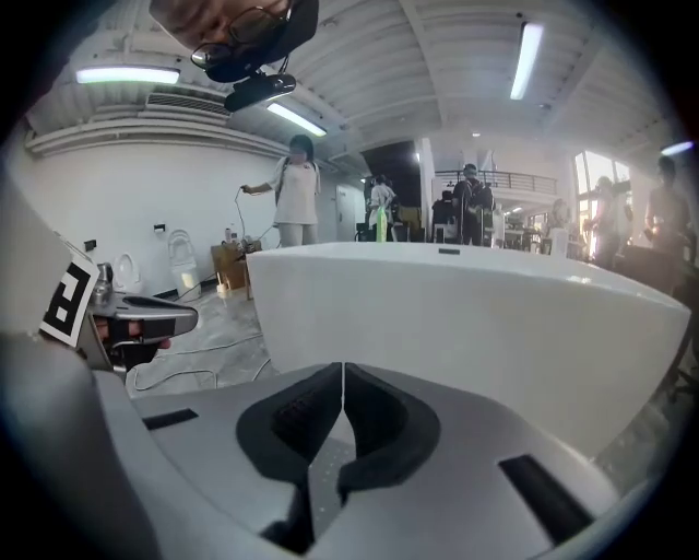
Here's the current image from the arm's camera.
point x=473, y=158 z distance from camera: 6.6 ft
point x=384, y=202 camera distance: 6.8 ft
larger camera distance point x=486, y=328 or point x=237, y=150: Point x=237, y=150
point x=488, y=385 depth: 0.7 ft
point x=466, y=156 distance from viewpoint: 6.8 ft
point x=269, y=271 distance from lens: 1.6 ft
